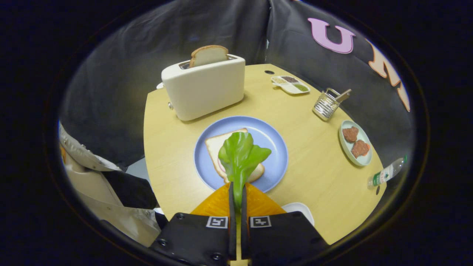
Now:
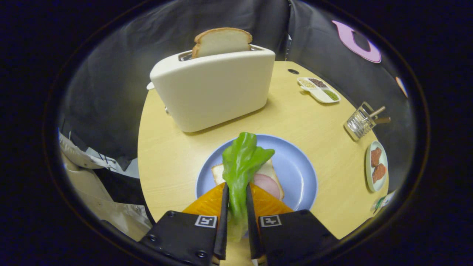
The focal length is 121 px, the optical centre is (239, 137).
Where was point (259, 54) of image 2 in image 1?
[234, 61]
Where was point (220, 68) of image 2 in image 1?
[208, 74]
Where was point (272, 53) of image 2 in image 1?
[243, 60]
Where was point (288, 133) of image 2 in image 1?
[262, 117]
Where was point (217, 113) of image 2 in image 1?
[207, 105]
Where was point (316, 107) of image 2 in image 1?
[287, 98]
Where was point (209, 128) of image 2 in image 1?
[201, 118]
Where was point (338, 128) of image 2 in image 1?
[308, 112]
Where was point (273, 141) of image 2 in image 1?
[251, 123]
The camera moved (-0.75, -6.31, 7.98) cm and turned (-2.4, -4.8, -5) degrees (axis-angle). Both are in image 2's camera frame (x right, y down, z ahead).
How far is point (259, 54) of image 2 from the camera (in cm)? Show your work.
In image 1: (234, 61)
Lens distortion: too large to triangulate
Depth ≈ 14.8 cm
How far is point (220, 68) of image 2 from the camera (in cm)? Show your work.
In image 1: (208, 74)
Lens distortion: too large to triangulate
Depth ≈ 14.3 cm
